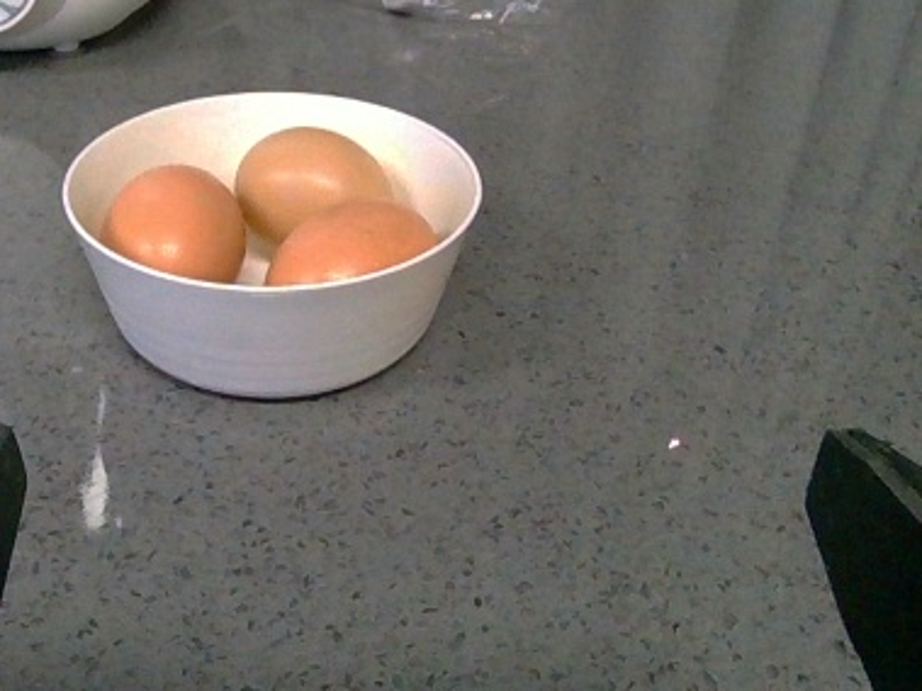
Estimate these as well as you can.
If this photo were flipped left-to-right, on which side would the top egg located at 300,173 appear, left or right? Right
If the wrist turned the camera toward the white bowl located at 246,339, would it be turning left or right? Left
